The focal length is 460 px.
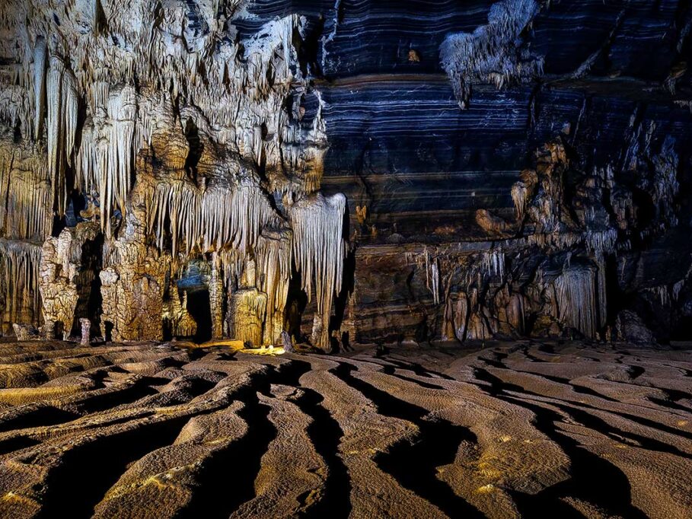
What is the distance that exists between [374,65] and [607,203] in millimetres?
6806

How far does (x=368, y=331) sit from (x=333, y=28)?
6847 millimetres

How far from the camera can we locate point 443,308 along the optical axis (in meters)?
11.8

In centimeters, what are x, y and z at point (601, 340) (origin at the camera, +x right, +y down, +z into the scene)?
(608, 193, 1080)

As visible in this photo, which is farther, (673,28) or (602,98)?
(602,98)

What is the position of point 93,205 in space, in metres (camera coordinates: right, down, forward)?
(-5.68, -1.22, 10.37)

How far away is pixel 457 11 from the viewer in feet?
26.2

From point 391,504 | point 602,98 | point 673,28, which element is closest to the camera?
point 391,504

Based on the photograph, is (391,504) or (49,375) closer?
(391,504)

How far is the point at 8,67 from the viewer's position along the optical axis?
8.96m

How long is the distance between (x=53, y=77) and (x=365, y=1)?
6178mm

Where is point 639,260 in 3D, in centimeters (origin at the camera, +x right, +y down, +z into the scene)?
(774, 3, 1194)

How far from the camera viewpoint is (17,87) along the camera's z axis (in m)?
9.16

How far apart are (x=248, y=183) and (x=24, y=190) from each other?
15.7 feet

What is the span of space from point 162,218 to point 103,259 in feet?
5.90

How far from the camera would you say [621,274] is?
12.0m

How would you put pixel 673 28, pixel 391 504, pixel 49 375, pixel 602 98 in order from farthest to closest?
pixel 602 98 > pixel 673 28 > pixel 49 375 > pixel 391 504

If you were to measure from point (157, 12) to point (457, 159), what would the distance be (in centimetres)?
664

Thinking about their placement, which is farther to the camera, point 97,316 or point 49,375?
point 97,316

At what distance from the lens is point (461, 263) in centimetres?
1142

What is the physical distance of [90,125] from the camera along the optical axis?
944 centimetres

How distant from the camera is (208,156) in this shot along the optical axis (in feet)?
32.4

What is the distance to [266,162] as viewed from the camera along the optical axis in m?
10.4
